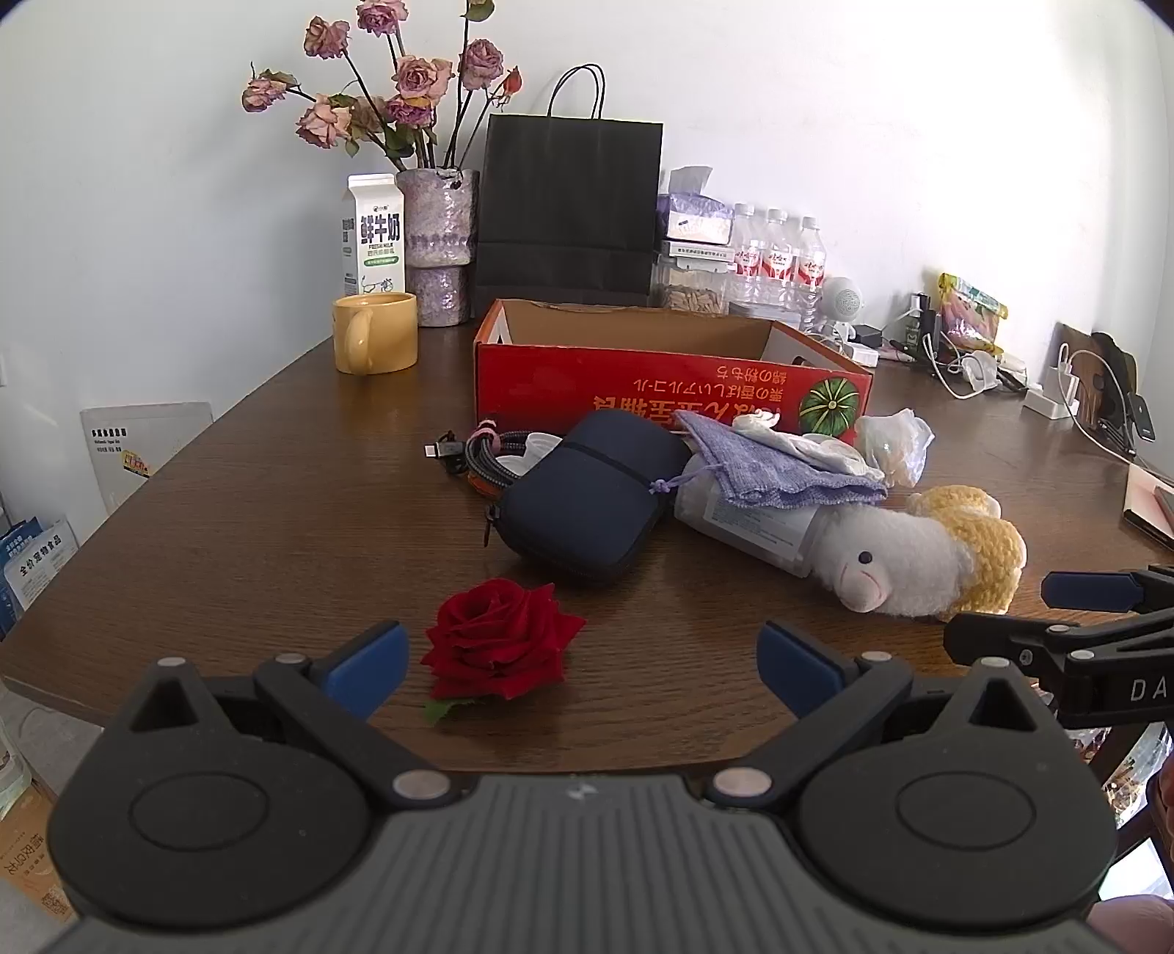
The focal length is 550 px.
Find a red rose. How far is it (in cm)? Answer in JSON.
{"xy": [500, 639], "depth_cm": 18.4}
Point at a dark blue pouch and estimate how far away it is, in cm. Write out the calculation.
Location: (595, 500)
Edge pixels: (543, 459), (651, 530)
Size in pixels = √((651 - 543)² + (530 - 459)²) = 129 px
Real size ≈ 6.8 cm
Distance from the camera = focal length × real size / size in pixels = 550 × 6.8 / 129 = 29.0 cm
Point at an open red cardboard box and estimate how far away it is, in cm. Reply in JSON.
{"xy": [661, 382], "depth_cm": 40.5}
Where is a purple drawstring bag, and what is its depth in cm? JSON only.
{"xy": [771, 470], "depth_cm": 26.9}
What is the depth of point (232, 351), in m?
0.862
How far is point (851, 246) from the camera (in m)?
0.853
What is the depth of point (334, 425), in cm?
42.4
